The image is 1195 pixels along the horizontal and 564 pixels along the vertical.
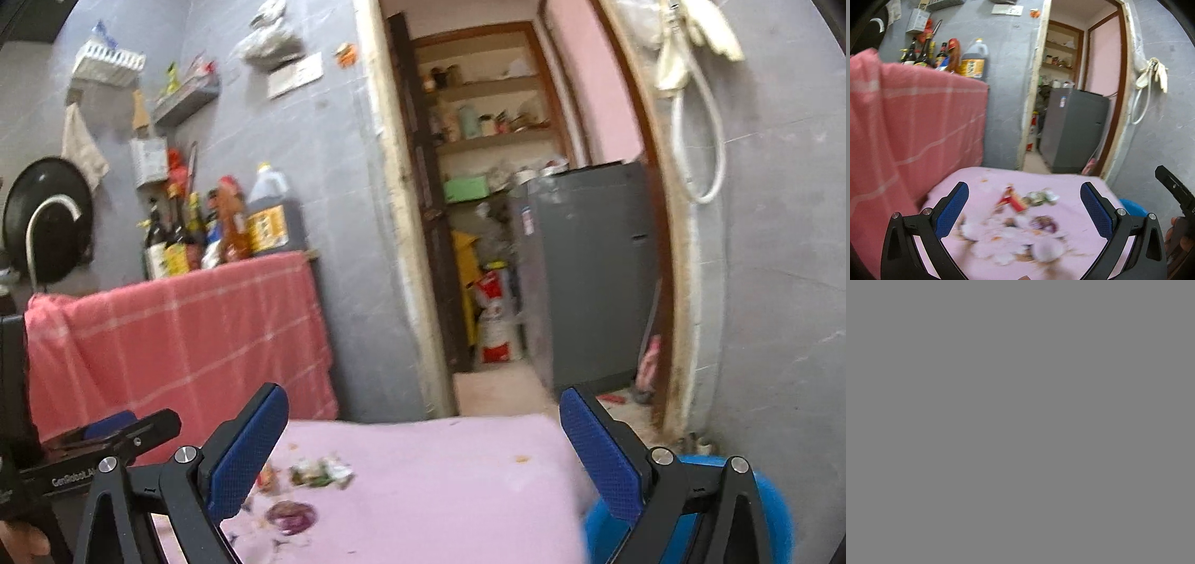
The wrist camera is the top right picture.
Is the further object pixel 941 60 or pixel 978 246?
pixel 941 60

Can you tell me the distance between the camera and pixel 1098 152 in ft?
3.866

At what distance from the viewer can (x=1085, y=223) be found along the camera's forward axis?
20.5 cm

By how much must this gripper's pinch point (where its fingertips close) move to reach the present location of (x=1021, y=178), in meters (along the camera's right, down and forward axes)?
(-0.004, 0.052, 0.207)

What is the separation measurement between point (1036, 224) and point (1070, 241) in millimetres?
67

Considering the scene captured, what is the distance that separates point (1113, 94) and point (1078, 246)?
54.18 inches

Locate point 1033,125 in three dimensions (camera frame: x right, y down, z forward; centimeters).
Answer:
(12.3, -24.6, 165.7)

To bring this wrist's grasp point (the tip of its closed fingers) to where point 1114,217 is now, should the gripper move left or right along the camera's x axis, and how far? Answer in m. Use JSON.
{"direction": "right", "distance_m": 0.054}

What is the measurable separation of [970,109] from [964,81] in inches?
4.75

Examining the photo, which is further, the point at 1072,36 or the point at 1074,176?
the point at 1072,36

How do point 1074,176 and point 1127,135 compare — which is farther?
point 1127,135

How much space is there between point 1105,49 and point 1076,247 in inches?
72.65

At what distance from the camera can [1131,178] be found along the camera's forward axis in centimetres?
73.7

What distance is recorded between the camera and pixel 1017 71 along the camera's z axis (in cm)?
61.1

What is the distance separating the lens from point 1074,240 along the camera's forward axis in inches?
6.36

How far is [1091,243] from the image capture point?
15.6cm

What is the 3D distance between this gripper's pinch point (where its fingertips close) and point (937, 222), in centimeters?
9.1

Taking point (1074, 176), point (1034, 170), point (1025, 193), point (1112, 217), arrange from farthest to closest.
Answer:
point (1034, 170)
point (1074, 176)
point (1025, 193)
point (1112, 217)

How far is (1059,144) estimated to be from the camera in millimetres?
1190

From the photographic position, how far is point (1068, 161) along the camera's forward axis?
50.09 inches

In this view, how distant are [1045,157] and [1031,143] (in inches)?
13.12

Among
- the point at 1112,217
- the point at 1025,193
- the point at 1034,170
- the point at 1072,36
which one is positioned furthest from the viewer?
the point at 1072,36

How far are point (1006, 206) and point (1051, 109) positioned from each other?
1.307 meters

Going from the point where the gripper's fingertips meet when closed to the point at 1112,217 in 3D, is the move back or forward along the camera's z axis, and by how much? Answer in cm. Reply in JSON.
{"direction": "back", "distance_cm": 7.5}

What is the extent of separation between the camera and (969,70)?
51.1cm

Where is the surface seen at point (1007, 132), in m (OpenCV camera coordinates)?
(-0.085, -0.068, 0.733)

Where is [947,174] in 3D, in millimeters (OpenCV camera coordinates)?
(-208, 80, 317)
